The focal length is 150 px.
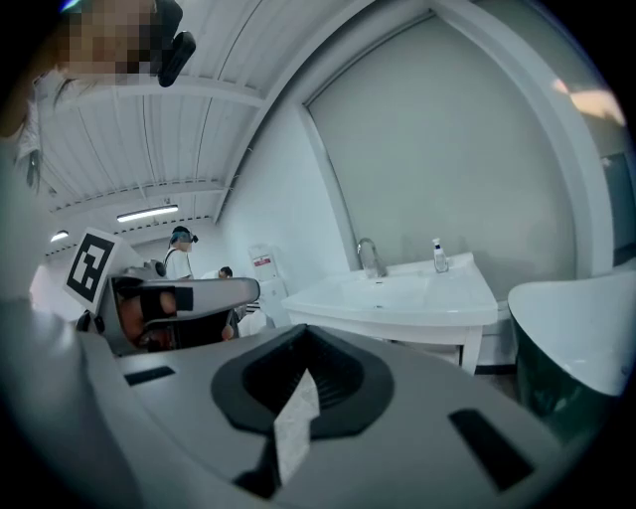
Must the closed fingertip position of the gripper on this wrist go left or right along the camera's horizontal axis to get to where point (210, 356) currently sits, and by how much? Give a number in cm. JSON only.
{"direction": "left", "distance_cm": 4.4}

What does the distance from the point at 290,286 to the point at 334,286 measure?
850 millimetres

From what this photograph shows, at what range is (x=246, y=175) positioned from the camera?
2.008m

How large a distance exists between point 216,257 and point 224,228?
0.801m

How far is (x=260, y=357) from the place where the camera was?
0.062 meters

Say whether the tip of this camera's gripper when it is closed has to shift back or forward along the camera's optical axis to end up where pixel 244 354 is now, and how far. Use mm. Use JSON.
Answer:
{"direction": "back", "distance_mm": 44}

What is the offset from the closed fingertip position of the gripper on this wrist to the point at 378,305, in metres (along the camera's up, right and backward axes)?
(-0.239, 0.365, -0.672)

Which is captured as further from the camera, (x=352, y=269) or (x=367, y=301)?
(x=352, y=269)

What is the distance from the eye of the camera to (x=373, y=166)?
3.105ft

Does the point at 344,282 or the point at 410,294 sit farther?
the point at 344,282

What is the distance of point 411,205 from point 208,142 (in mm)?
2418

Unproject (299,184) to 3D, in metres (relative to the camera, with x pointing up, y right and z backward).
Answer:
(0.631, -0.135, -1.282)

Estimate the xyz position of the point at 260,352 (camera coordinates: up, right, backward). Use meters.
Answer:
(-0.050, -0.027, -0.066)

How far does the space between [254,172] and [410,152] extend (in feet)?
6.065

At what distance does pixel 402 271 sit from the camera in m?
0.781

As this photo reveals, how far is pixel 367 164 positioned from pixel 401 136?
31.2 cm

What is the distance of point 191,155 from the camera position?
1494 mm

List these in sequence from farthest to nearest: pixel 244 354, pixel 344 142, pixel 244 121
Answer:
pixel 244 121 > pixel 344 142 > pixel 244 354

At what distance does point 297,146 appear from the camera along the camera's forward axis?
120.2 centimetres

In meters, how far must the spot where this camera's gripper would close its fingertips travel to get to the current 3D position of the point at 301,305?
0.677

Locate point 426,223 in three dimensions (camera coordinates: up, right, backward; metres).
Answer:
(0.190, 0.694, -0.787)

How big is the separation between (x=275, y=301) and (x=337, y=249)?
37.02 inches

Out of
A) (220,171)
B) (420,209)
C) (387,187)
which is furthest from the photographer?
(220,171)

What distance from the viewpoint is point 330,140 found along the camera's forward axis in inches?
44.49

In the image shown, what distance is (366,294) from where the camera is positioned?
2.775ft

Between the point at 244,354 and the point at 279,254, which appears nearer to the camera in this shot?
the point at 244,354

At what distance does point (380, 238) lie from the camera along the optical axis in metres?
1.029
